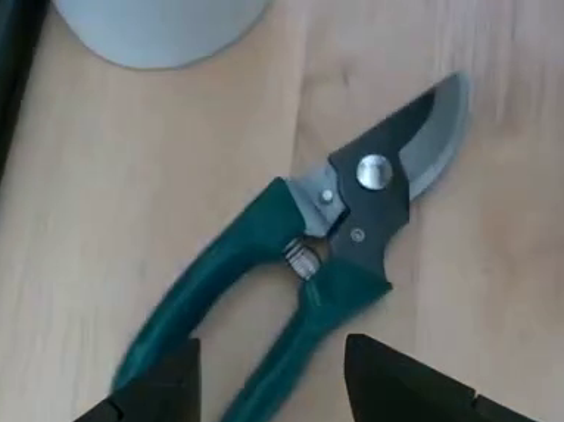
- what correction lines the end effector up with the white pot at (147, 34)? horizontal and vertical
[1] right 0.038 m, then up 0.077 m
[2] right 0.038 m, then down 0.077 m
[3] left 0.038 m, then down 0.077 m
[4] left 0.038 m, then up 0.077 m
- 4
- How far forward along the gripper's pointing direction does the white pot at (147, 34) sit relative to the gripper's fingertips?
[1] 0.092 m
[2] 0.051 m
- 1
